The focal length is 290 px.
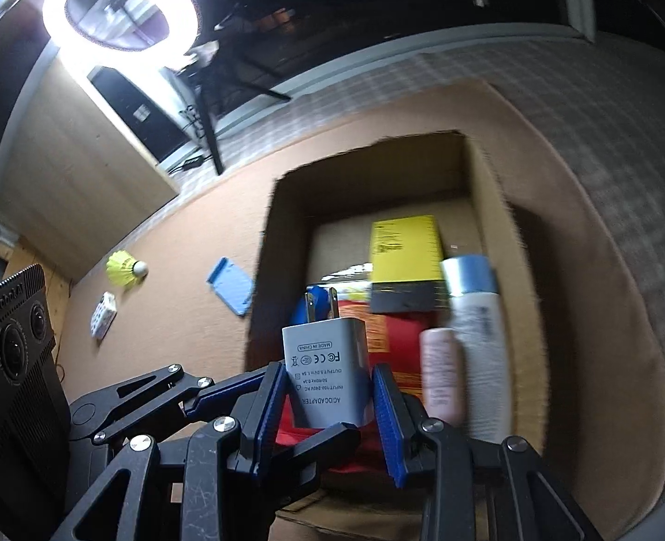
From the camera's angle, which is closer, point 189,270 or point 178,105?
point 189,270

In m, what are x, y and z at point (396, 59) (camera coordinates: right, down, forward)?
(0.114, -0.379, 0.402)

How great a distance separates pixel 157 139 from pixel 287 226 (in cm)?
51.3

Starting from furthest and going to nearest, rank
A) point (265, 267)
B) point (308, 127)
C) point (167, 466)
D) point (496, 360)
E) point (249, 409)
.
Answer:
point (308, 127), point (265, 267), point (496, 360), point (249, 409), point (167, 466)

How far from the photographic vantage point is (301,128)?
39.2cm

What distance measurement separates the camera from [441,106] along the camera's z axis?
296 millimetres

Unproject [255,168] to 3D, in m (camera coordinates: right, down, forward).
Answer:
(-0.110, -0.148, 0.385)

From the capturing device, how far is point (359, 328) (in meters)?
0.120

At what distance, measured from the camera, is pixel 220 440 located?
0.066 meters

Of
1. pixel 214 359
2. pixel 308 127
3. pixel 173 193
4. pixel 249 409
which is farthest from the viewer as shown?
pixel 173 193

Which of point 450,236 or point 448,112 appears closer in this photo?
point 450,236

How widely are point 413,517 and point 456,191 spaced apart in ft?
0.813

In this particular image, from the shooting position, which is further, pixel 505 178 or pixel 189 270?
pixel 189 270

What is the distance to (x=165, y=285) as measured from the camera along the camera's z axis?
36.3 cm

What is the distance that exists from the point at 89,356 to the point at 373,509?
607 mm

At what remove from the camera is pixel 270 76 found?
0.455m

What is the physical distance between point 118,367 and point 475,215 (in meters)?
0.515

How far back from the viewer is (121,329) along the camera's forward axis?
38.1 cm

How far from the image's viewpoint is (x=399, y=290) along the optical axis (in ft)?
0.586

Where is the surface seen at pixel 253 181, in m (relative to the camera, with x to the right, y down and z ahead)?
(-0.108, -0.124, 0.372)

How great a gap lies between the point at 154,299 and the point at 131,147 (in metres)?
0.280

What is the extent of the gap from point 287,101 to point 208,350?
0.444 m

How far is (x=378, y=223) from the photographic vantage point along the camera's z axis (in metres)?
0.232
